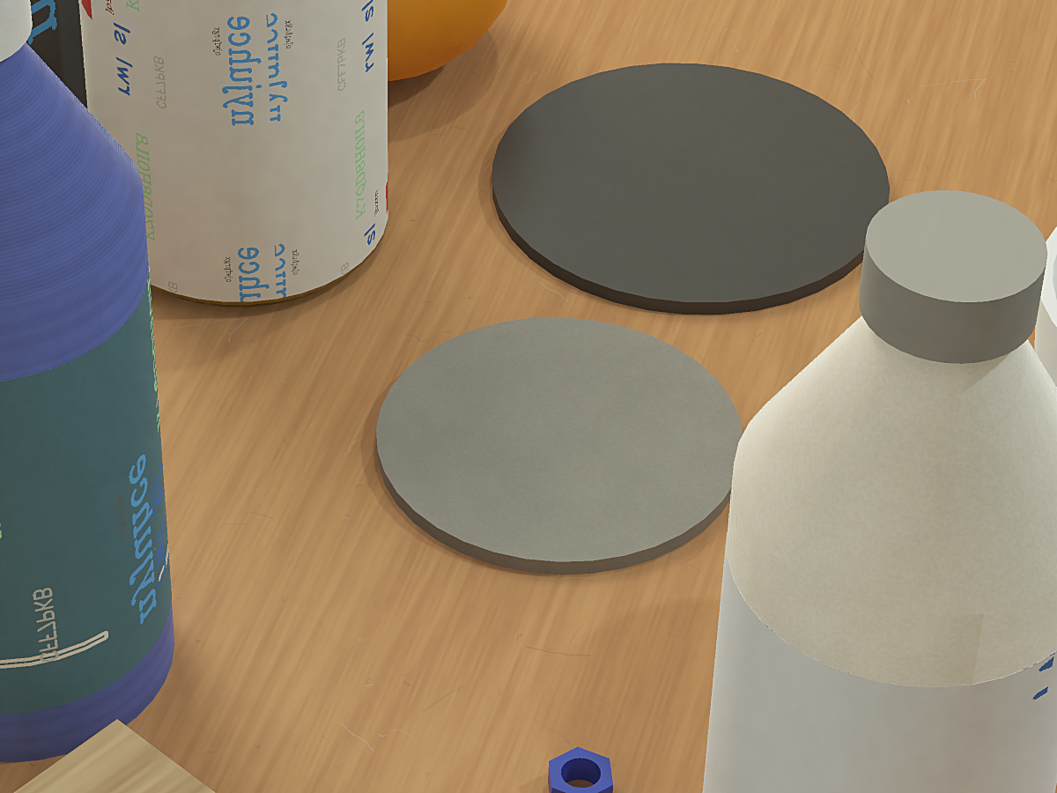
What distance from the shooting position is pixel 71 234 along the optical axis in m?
0.58

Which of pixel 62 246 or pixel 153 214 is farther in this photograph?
pixel 153 214

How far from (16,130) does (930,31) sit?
0.37m

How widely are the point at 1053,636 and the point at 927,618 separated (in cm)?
2.8

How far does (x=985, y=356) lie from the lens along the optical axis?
1.675 feet

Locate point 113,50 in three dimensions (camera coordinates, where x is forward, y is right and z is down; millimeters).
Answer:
(729, -98, -81)

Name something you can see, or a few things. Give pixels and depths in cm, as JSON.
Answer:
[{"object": "coaster", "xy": [689, 188], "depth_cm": 80.6}]

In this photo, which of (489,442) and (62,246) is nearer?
(62,246)

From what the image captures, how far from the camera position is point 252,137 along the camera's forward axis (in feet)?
2.40

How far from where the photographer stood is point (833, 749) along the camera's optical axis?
0.55 meters

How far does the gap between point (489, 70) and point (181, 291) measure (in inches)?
5.12

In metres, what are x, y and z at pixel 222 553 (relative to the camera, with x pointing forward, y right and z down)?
(0.705, -0.069, 0.036)

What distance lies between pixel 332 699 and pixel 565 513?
0.248ft

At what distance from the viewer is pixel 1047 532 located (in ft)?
1.73

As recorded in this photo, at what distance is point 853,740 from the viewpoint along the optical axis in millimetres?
546

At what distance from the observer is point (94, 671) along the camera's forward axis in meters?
0.65

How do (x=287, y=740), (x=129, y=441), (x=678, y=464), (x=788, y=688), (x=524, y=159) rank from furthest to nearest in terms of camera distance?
(x=524, y=159) > (x=678, y=464) > (x=287, y=740) > (x=129, y=441) > (x=788, y=688)

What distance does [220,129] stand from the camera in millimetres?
731
